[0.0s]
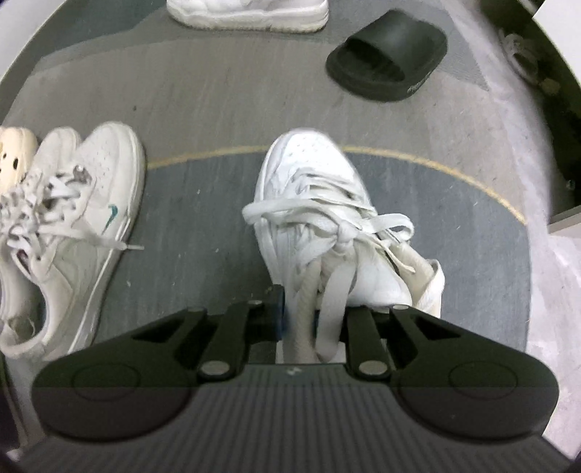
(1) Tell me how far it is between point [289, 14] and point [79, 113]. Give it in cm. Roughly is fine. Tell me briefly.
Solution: Approximately 33 cm.
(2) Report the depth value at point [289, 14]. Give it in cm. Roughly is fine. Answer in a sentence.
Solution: That's 30 cm.
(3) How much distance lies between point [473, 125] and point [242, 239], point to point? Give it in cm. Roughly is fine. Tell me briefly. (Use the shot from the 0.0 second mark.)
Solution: About 35 cm.
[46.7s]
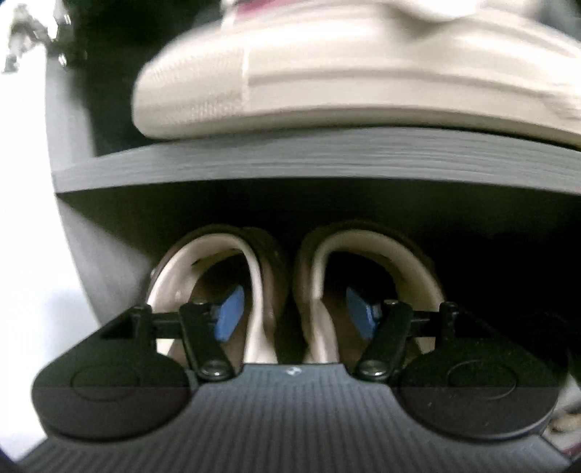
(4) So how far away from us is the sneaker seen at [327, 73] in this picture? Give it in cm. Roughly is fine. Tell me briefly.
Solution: Somewhere near 7 cm.
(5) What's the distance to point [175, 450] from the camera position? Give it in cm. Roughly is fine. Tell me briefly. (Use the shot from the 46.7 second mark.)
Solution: Depth: 3 cm.
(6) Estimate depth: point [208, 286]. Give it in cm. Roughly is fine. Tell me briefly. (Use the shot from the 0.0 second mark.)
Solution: 23 cm, roughly.
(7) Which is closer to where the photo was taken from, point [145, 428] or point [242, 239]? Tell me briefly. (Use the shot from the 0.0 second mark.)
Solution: point [145, 428]
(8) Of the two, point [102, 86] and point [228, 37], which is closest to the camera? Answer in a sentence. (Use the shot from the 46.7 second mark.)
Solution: Point [228, 37] sits closer.
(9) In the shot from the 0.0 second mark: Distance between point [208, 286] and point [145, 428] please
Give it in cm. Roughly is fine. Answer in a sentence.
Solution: I get 20 cm.
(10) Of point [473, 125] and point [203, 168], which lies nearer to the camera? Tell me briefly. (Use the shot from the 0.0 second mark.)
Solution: Going with point [203, 168].
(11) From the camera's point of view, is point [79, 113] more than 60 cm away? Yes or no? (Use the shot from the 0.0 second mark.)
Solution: No.
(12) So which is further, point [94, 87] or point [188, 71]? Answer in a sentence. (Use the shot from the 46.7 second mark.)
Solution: It would be point [94, 87].
